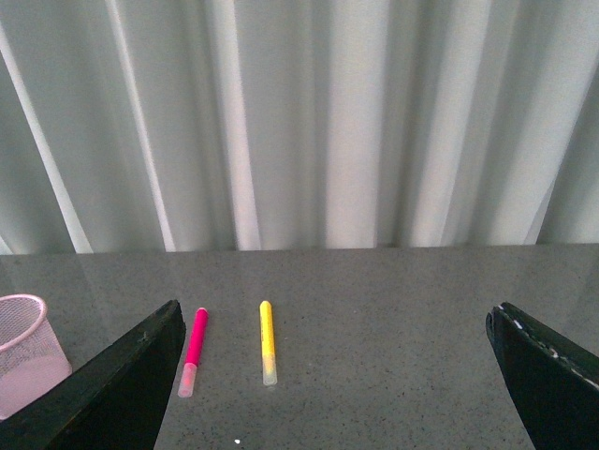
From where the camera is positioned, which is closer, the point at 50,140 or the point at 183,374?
the point at 183,374

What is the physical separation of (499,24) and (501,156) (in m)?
0.20

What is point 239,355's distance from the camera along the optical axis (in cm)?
45.1

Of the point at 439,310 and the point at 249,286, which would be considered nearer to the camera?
the point at 439,310

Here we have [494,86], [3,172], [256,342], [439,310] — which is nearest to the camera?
[256,342]

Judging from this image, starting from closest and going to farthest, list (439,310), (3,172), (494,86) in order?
(439,310) → (494,86) → (3,172)

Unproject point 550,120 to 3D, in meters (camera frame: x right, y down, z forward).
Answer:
(0.372, -0.162, 0.547)

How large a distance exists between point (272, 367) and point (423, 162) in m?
0.39

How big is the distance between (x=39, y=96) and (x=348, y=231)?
513mm

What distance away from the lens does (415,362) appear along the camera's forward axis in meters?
0.44

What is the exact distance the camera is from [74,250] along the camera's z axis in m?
0.68

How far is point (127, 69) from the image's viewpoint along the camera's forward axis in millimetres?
503

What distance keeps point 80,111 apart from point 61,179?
0.11 meters

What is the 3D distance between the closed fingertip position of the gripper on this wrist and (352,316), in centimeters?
42.3

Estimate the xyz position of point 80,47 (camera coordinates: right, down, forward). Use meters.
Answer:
(-0.309, -0.257, 0.520)

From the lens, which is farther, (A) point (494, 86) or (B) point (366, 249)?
(B) point (366, 249)

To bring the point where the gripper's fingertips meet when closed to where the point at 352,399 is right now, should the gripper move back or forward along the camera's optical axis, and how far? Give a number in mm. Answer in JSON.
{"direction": "forward", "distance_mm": 294}

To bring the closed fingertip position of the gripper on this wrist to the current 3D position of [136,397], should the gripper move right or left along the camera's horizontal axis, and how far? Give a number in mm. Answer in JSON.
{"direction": "left", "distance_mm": 42}

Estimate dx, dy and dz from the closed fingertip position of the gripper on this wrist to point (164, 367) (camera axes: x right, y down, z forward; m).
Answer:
(-0.040, 0.010, -0.012)

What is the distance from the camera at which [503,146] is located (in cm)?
60.4

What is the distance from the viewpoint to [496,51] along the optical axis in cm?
52.4

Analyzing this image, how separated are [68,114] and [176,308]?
22.97 inches

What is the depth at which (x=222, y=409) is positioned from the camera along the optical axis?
0.39 meters

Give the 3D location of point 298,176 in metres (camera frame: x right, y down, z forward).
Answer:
(-0.003, -0.089, 0.632)

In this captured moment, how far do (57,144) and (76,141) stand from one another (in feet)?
0.09

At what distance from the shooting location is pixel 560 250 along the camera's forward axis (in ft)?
2.13

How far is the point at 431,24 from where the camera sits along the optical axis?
1.672ft
